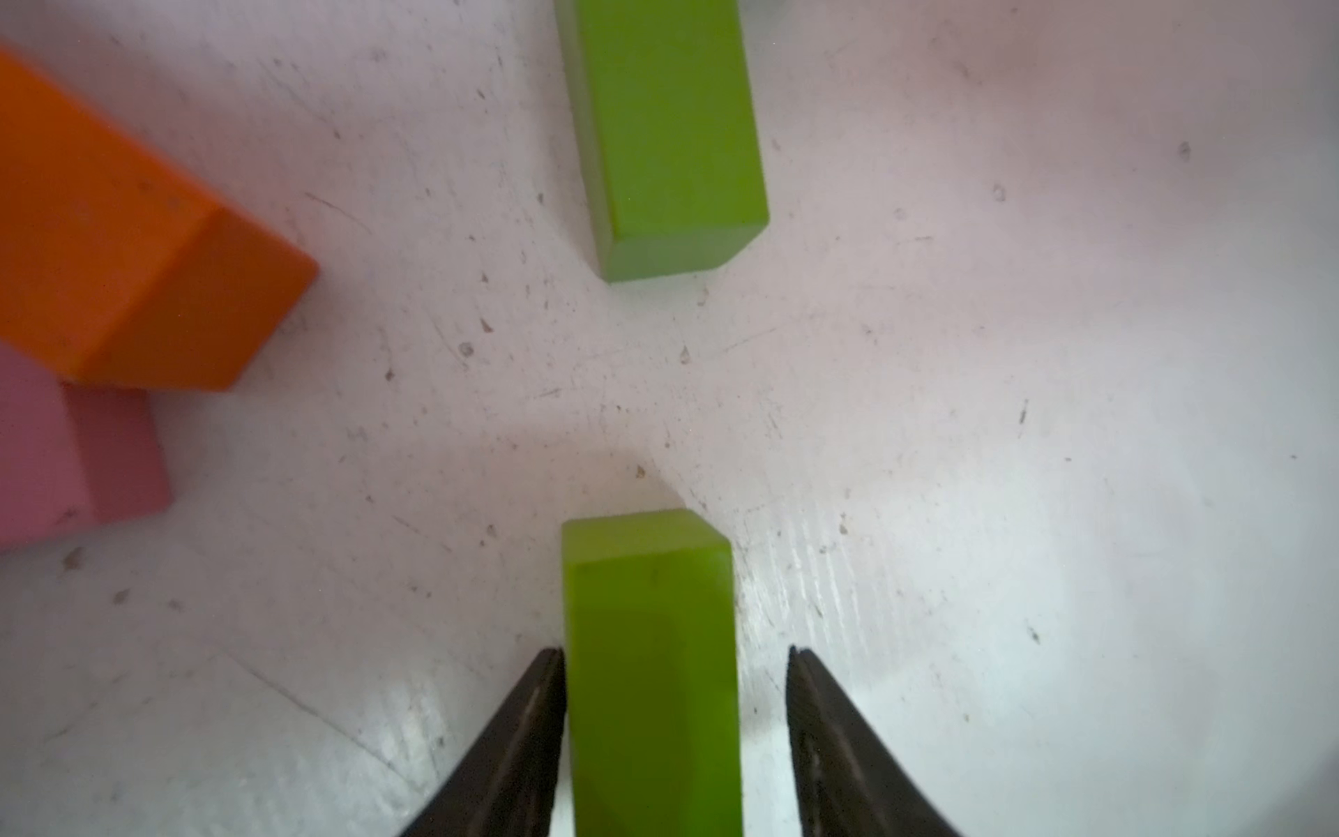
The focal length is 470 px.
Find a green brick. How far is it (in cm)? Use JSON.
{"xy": [648, 582], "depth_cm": 8.0}
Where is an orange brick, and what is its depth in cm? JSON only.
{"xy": [150, 286], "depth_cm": 6.2}
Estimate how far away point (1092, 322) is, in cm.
13.9
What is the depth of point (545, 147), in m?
0.101
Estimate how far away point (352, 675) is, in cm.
9.4
